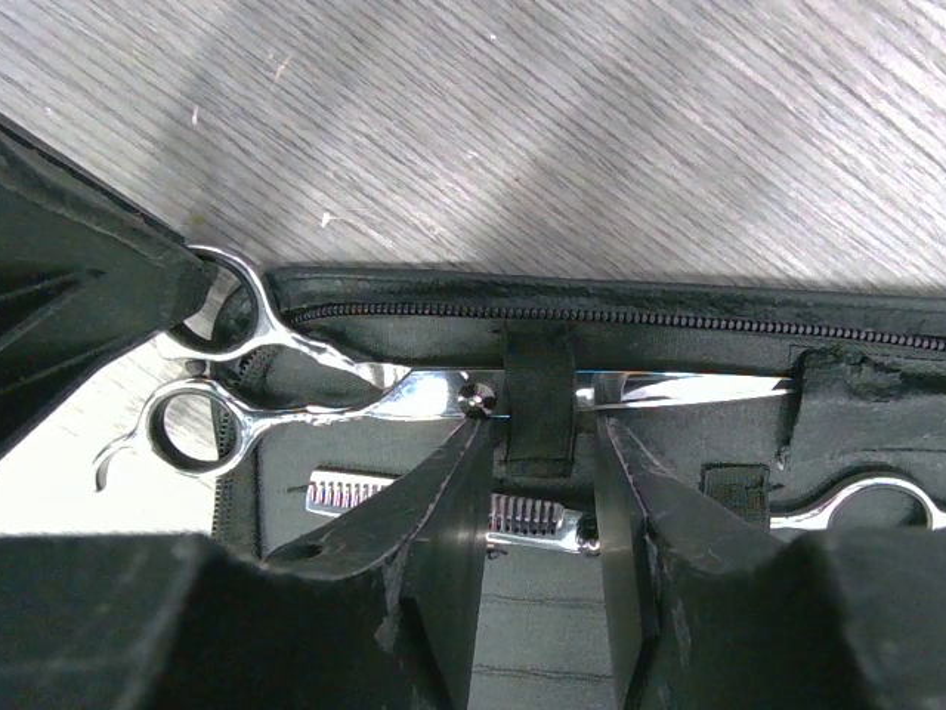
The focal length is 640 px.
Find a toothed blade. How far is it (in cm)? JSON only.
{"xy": [896, 502], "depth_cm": 15.5}
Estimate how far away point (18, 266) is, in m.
0.09
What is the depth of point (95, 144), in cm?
14.1
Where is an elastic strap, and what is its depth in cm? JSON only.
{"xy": [541, 391], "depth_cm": 14.3}
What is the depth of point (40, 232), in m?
0.09
